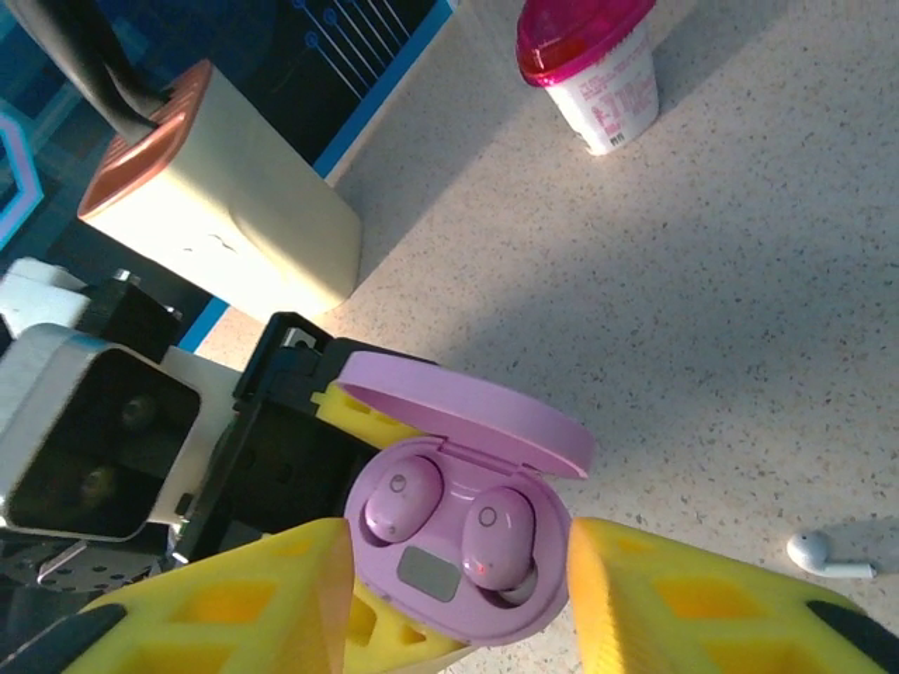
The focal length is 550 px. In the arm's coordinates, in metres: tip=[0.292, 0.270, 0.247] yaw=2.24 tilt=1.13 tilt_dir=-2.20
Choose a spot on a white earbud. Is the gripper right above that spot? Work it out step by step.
White earbud: at (806, 546)
Spot straight below the gripper: (526, 575)
Error right in the image ≈ 0.056 m
Error up in the image ≈ 0.039 m
Image right, in the arm's axes = (cos(yaw), sin(yaw)) = (cos(2.24), sin(2.24)) = (-0.620, 0.784)
Image up, in the arm's axes = (-sin(yaw), cos(yaw)) = (-0.784, -0.620)
Move = error right × image right + error up × image up = 0.056 × (-0.620, 0.784) + 0.039 × (-0.784, -0.620) = (-0.065, 0.020) m
Goal = tip + move = (0.292, 0.270) + (-0.065, 0.020) = (0.227, 0.290) m
Length of the move = √((-0.065)² + 0.020²) = 0.068 m
Lined up (within 0.02 m)? 0.068 ≥ 0.02, so no
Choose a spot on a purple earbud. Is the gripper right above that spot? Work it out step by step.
Purple earbud: at (403, 499)
Spot straight below the gripper: (526, 575)
Error right in the image ≈ -0.026 m
Error up in the image ≈ 0.018 m
Image right, in the arm's axes = (cos(yaw), sin(yaw)) = (cos(2.24), sin(2.24)) = (-0.620, 0.784)
Image up, in the arm's axes = (-sin(yaw), cos(yaw)) = (-0.784, -0.620)
Move = error right × image right + error up × image up = -0.026 × (-0.620, 0.784) + 0.018 × (-0.784, -0.620) = (0.002, -0.032) m
Goal = tip + move = (0.292, 0.270) + (0.002, -0.032) = (0.294, 0.238) m
Length of the move = √(0.002² + (-0.032)²) = 0.032 m
Lined up (within 0.02 m)? 0.032 ≥ 0.02, so no
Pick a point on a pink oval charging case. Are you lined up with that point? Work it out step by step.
Pink oval charging case: at (464, 414)
Spot straight below the gripper: (526, 575)
Error right in the image ≈ 0.003 m
Error up in the image ≈ 0.023 m
Image right, in the arm's axes = (cos(yaw), sin(yaw)) = (cos(2.24), sin(2.24)) = (-0.620, 0.784)
Image up, in the arm's axes = (-sin(yaw), cos(yaw)) = (-0.784, -0.620)
Move = error right × image right + error up × image up = 0.003 × (-0.620, 0.784) + 0.023 × (-0.784, -0.620) = (-0.020, -0.012) m
Goal = tip + move = (0.292, 0.270) + (-0.020, -0.012) = (0.272, 0.258) m
Length of the move = √((-0.020)² + (-0.012)²) = 0.023 m
Lined up (within 0.02 m)? 0.023 ≥ 0.02, so no
